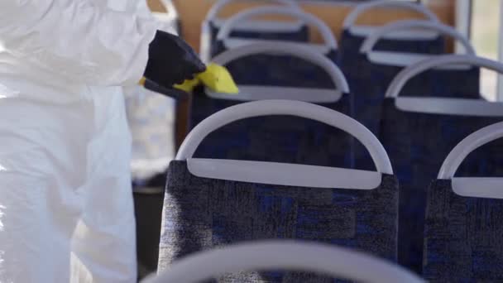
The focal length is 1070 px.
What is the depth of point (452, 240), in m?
2.016
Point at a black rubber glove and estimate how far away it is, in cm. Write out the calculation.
Location: (171, 60)
Opposite edges: (149, 50), (201, 72)
Apparent size = √((201 - 149)² + (72 - 50)²) = 56 px
True size ≈ 13.1 cm
Depth = focal length × true size / apparent size = 1070 × 13.1 / 56 = 250.3 cm
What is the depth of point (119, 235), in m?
2.612
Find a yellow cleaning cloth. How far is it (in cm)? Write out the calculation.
Location: (210, 80)
Opposite edges: (140, 83), (233, 80)
Apparent size = √((233 - 140)² + (83 - 80)²) = 93 px
True size ≈ 22.9 cm
Depth = focal length × true size / apparent size = 1070 × 22.9 / 93 = 263.5 cm
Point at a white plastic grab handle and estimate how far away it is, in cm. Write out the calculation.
Location: (294, 112)
Opposite edges: (201, 122), (378, 140)
Apparent size = √((378 - 201)² + (140 - 122)²) = 178 px
True size ≈ 34.0 cm
Depth = focal length × true size / apparent size = 1070 × 34.0 / 178 = 204.4 cm
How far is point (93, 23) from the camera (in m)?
2.279
